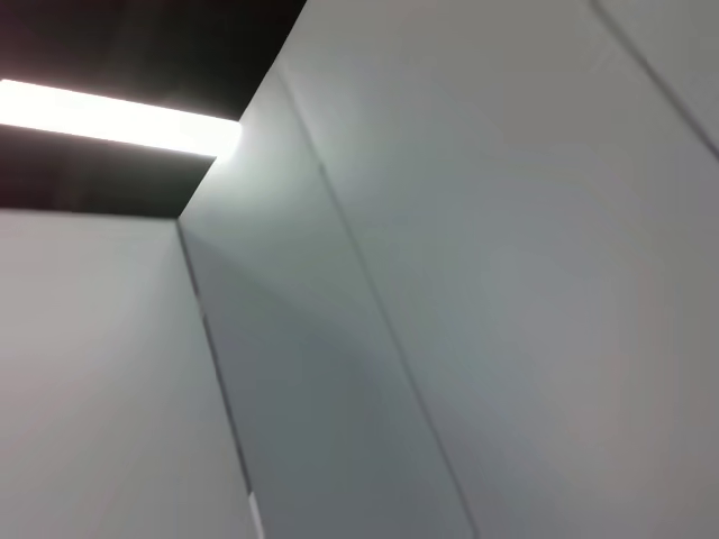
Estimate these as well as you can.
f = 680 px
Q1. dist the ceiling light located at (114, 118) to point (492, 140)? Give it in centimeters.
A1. approximately 89.3 cm

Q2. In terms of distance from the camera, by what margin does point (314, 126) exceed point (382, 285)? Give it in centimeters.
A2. approximately 13.5 cm

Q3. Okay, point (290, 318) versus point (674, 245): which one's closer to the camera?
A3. point (674, 245)

